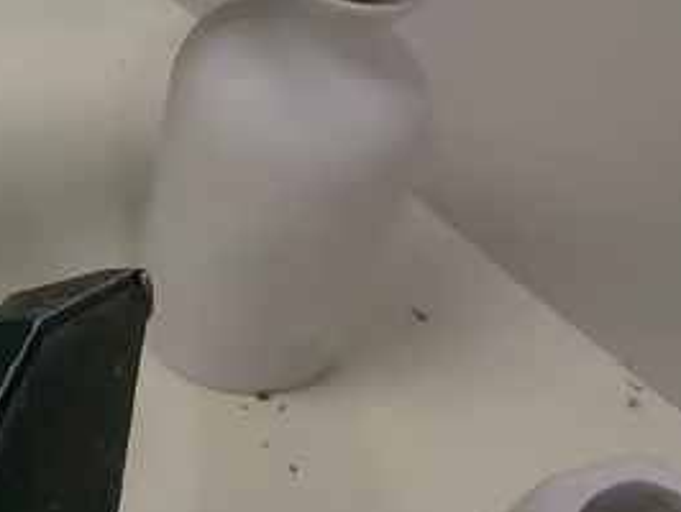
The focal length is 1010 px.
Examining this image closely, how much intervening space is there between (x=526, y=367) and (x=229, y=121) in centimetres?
19.1

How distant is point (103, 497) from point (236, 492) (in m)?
0.25

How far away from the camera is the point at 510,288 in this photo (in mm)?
446

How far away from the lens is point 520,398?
0.40 meters

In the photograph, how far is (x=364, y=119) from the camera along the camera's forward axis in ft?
0.94

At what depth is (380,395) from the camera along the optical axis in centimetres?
38.2

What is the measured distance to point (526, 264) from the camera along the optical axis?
461 millimetres

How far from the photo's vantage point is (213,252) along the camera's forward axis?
30.2cm

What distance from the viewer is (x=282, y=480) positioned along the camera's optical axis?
34.3 cm

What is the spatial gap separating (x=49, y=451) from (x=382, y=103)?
0.740 feet

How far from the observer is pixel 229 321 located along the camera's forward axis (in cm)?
32.0

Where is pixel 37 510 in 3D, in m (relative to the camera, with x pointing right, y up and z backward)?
(-0.022, -0.018, -0.074)

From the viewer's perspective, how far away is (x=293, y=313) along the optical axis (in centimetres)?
32.2

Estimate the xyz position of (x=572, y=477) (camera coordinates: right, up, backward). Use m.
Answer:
(0.041, -0.039, -0.178)

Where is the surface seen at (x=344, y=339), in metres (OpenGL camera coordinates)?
(0.002, -0.029, -0.366)
